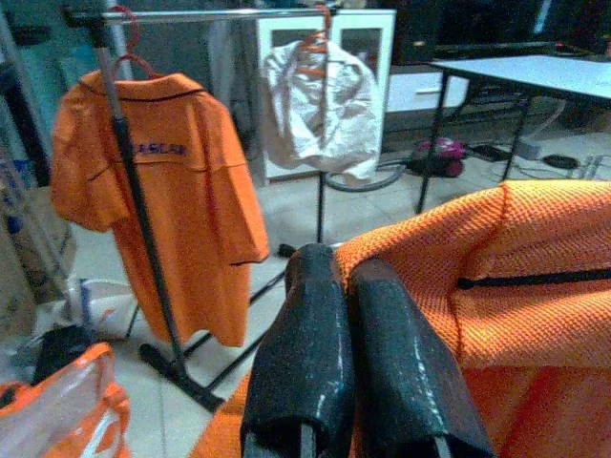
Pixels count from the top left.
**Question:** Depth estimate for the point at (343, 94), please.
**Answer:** 105.8 cm

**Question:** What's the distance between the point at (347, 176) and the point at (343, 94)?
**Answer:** 23.7 cm

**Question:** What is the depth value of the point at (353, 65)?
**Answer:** 102.9 cm

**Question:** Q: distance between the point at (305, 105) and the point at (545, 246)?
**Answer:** 109.2 cm

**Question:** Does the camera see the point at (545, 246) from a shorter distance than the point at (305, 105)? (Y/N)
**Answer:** Y

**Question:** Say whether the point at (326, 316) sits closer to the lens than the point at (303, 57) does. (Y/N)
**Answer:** Y

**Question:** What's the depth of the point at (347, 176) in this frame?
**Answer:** 116.1 cm

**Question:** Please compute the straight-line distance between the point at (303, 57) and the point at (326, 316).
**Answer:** 109.6 cm

